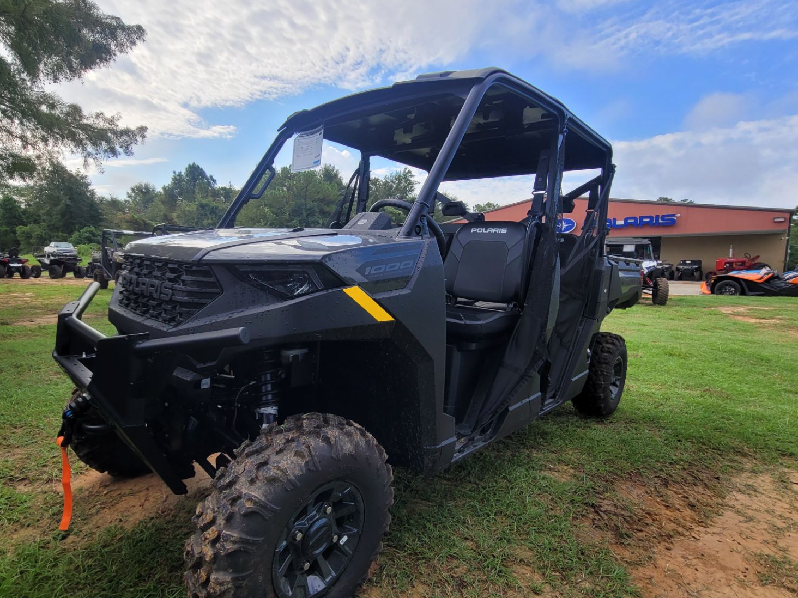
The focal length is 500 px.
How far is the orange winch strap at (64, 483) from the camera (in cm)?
205.5
